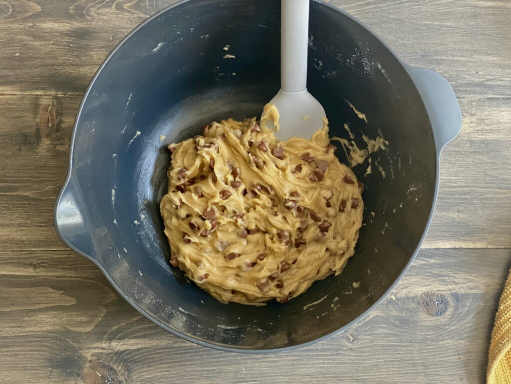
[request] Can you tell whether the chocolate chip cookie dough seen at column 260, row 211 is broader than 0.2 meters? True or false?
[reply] False.
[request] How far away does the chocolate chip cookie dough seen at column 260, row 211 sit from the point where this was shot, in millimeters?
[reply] 481
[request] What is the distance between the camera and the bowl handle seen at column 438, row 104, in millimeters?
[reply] 426
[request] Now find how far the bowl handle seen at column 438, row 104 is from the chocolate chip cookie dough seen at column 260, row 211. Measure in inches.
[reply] 6.0
